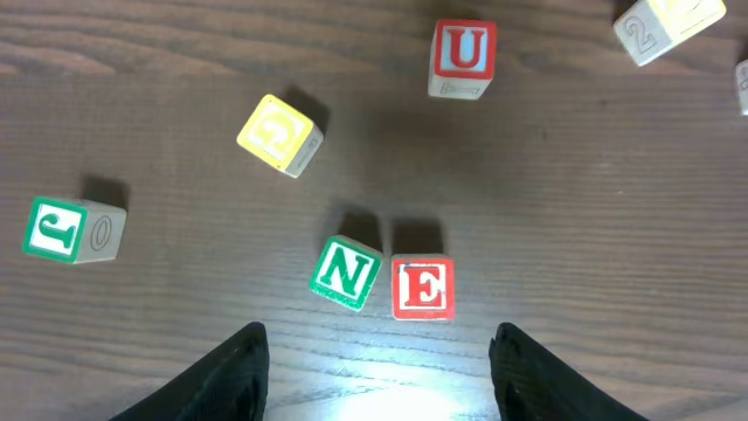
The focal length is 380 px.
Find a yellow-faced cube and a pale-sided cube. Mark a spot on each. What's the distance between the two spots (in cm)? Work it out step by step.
Yellow-faced cube: pixel (282, 136), depth ~ 19.2 cm
Pale-sided cube: pixel (463, 42), depth ~ 19.0 cm
Gap in the image plane ~ 10.2 cm
Depth gap = 19.2 - 19.0 = 0.2 cm
Distance = sqrt(gap in the image plane**2 + depth gap**2) = sqrt(10.2**2 + 0.2**2) = 10.2 cm
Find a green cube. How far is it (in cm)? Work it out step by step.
Position in the image: (348, 264)
Edges: (333, 301), (358, 243)
Span in the image = sqrt((358 - 333)**2 + (301 - 243)**2) = 63 px
Physical span ~ 3.1 cm
Distance from the camera = focal length * physical span / span in the image = 380 * 3.1 / 63 = 18.7 cm
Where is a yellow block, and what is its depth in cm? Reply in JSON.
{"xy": [686, 21], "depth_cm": 18.5}
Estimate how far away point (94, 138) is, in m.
0.23
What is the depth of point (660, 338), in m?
0.21
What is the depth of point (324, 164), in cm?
22.1
